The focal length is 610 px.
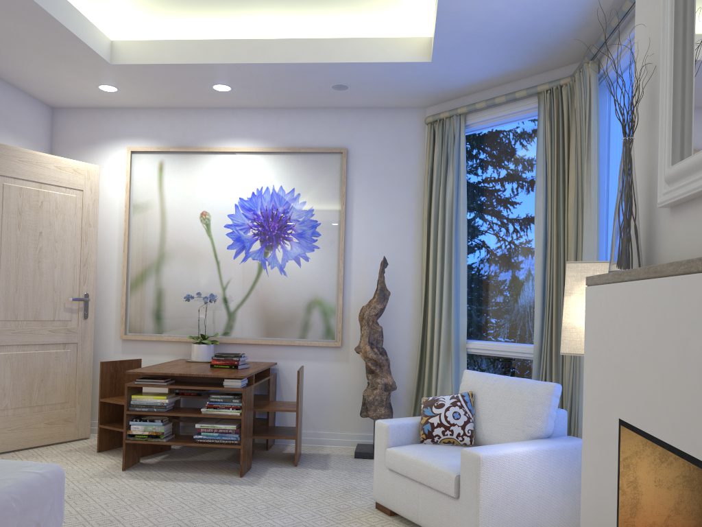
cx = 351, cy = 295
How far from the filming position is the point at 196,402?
456 cm

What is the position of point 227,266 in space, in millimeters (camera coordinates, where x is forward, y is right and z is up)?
(4550, -922, 221)

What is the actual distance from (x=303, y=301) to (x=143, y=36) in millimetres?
2057

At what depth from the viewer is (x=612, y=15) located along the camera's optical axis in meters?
3.00

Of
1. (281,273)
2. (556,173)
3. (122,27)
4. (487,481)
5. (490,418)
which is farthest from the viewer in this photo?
(281,273)

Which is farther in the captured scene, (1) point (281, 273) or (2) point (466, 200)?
(1) point (281, 273)

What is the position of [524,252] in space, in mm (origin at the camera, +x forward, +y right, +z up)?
(3886, 1108, 281)

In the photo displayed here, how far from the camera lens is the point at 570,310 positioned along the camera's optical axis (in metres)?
2.06

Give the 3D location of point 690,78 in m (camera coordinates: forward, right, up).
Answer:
(1.32, 0.74, 0.47)

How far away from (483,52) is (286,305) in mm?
2170

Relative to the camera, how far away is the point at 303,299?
449 cm

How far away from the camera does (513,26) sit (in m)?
3.14

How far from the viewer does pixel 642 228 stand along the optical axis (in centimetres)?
159

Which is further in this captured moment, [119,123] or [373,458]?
[119,123]

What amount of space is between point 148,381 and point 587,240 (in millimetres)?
2661

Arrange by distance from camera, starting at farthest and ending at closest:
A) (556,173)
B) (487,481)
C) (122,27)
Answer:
(122,27) → (556,173) → (487,481)

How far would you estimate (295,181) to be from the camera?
14.8 feet

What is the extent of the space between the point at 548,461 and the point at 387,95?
2.70 meters

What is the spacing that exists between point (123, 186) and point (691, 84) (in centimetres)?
417

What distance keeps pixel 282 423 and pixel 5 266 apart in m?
2.15

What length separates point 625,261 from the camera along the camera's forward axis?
59.7 inches

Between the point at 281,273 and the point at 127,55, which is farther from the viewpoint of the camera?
the point at 281,273

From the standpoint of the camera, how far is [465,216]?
413 centimetres
